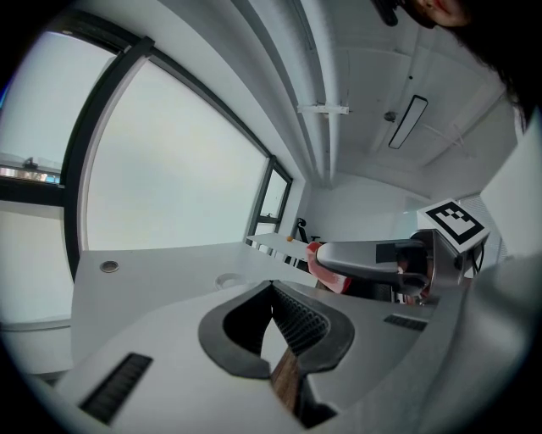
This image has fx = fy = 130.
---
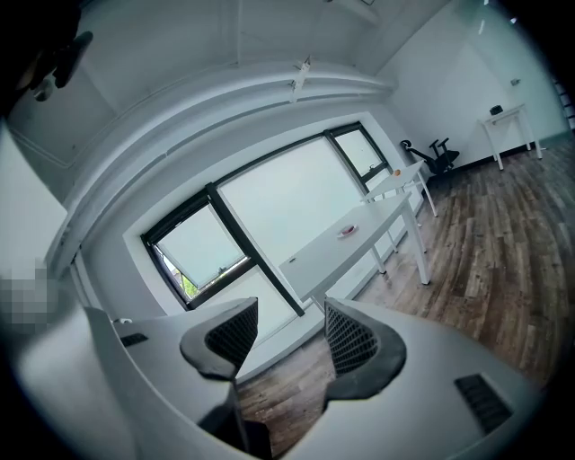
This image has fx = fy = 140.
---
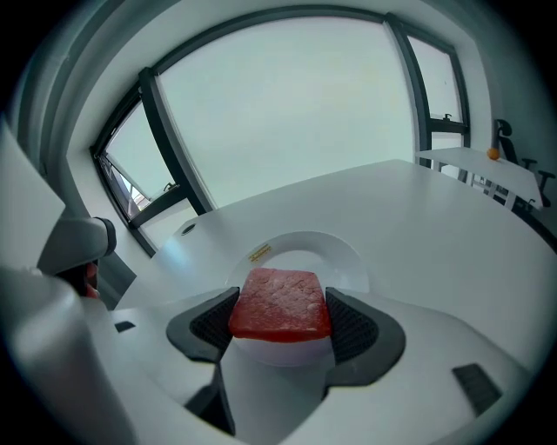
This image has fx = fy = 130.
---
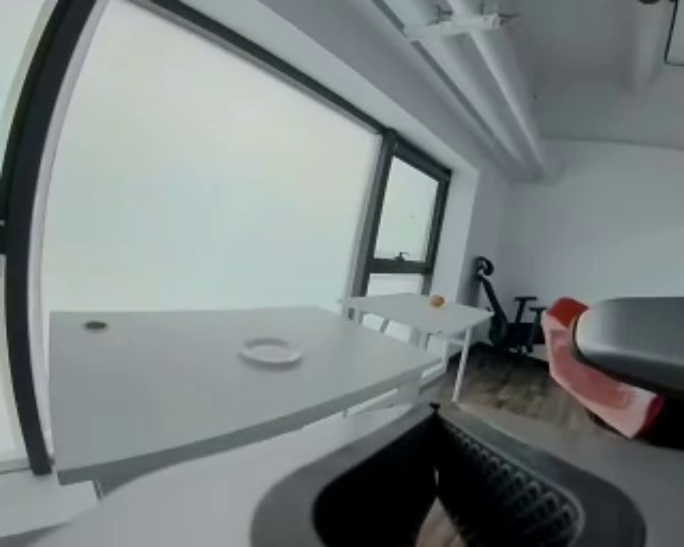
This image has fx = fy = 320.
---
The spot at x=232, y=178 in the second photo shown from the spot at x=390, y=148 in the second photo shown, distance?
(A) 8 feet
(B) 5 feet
A
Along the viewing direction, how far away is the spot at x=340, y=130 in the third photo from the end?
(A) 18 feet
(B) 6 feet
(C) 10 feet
B
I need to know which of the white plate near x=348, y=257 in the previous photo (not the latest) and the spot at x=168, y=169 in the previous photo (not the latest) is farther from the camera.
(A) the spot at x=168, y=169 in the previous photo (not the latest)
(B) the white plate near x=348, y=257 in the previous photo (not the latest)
A
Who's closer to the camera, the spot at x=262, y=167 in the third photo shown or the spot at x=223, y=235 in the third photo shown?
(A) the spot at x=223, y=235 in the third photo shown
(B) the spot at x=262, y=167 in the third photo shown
A
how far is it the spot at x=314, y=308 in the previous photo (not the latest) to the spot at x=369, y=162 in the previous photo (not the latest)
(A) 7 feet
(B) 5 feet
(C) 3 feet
C
